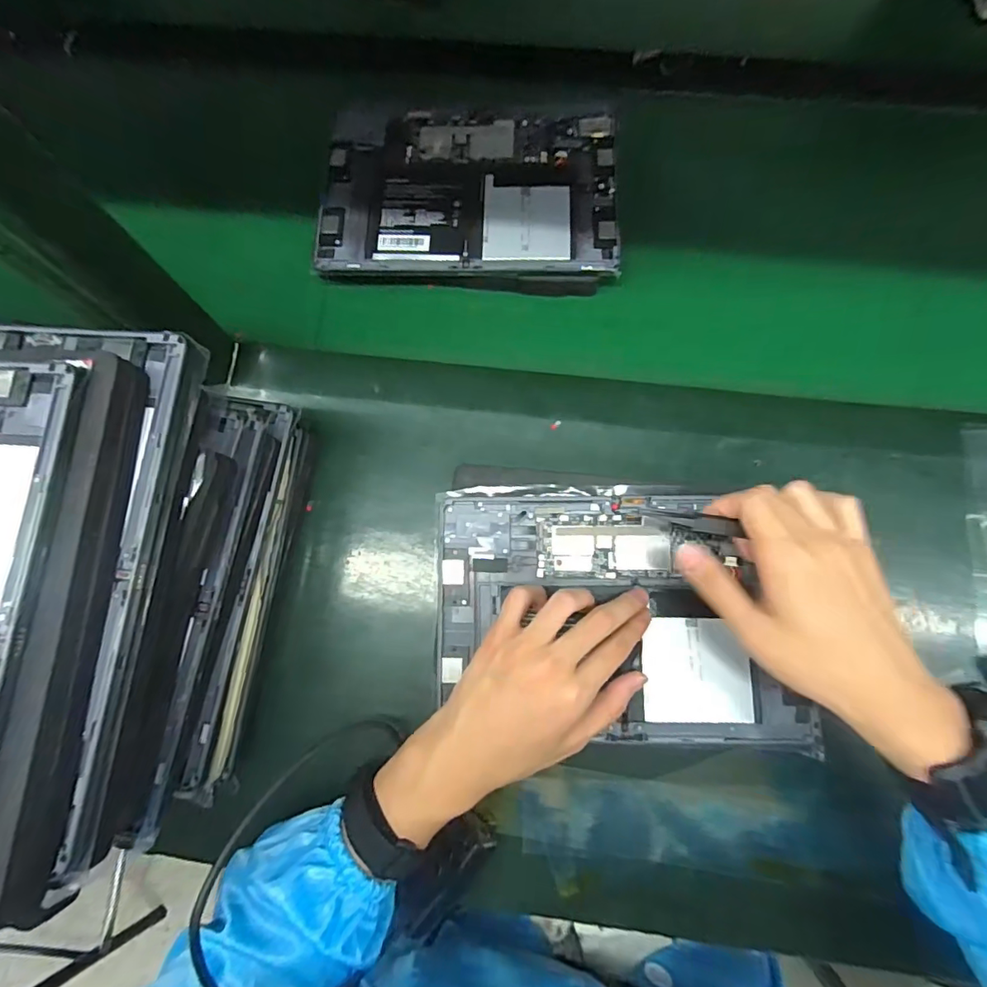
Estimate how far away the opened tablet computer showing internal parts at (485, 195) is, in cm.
44.5
